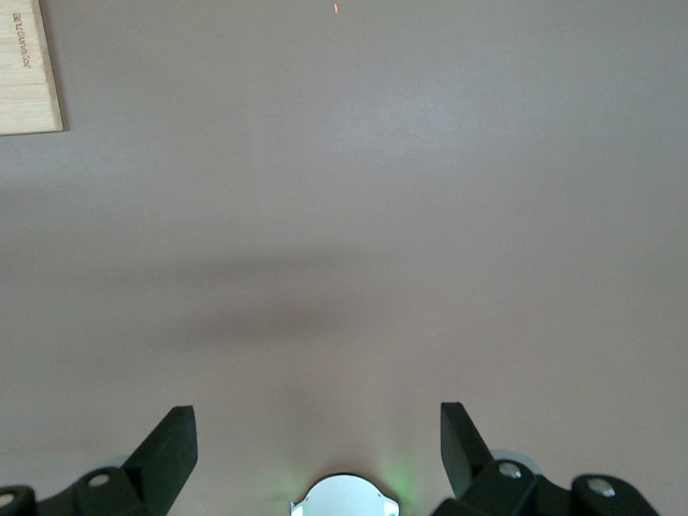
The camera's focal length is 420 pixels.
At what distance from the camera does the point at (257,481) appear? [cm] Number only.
72.3
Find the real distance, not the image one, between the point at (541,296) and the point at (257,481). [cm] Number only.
57.1
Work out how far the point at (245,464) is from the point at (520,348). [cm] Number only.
50.4
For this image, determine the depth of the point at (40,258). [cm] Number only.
65.2
